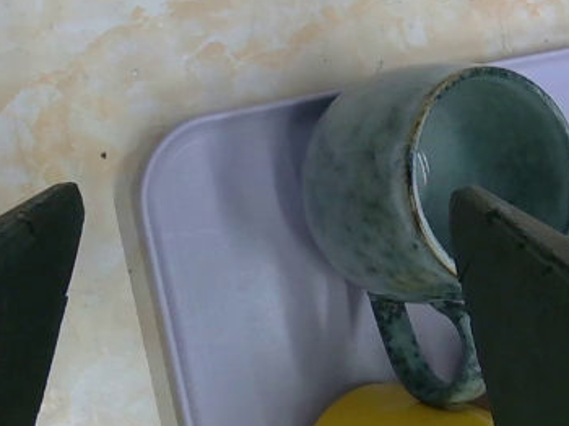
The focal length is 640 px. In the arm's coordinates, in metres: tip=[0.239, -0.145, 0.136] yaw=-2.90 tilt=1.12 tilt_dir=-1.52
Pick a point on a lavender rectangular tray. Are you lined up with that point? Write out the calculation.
Lavender rectangular tray: pixel (270, 335)
Spot straight below the gripper: (158, 227)
Gap right in the image ≈ 0.051 m
Gap up in the image ≈ -0.045 m
Image right, in the arm's axes = (cos(yaw), sin(yaw)) = (cos(-2.90), sin(-2.90)) = (-0.971, -0.239)
Image up, in the arm's axes = (-sin(yaw), cos(yaw)) = (0.239, -0.971)
Move = gap right × image right + gap up × image up = 0.051 × (-0.971, -0.239) + (-0.045) × (0.239, -0.971) = (-0.060, 0.032) m
Target = tip + move = (0.239, -0.145) + (-0.060, 0.032) = (0.179, -0.113) m
Length of the move = √((-0.060)² + 0.032²) = 0.068 m
Lined up (within 0.02 m)? 0.068 ≥ 0.02, so no
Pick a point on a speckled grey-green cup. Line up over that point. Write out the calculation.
Speckled grey-green cup: pixel (413, 135)
Spot straight below the gripper: (158, 227)
Gap right in the image ≈ 0.065 m
Gap up in the image ≈ 0.026 m
Image right, in the arm's axes = (cos(yaw), sin(yaw)) = (cos(-2.90), sin(-2.90)) = (-0.971, -0.239)
Image up, in the arm's axes = (-sin(yaw), cos(yaw)) = (0.239, -0.971)
Move = gap right × image right + gap up × image up = 0.065 × (-0.971, -0.239) + 0.026 × (0.239, -0.971) = (-0.057, -0.041) m
Target = tip + move = (0.239, -0.145) + (-0.057, -0.041) = (0.182, -0.186) m
Length of the move = √((-0.057)² + (-0.041)²) = 0.070 m
Lined up already (within 0.02 m)? 0.070 ≥ 0.02, so no
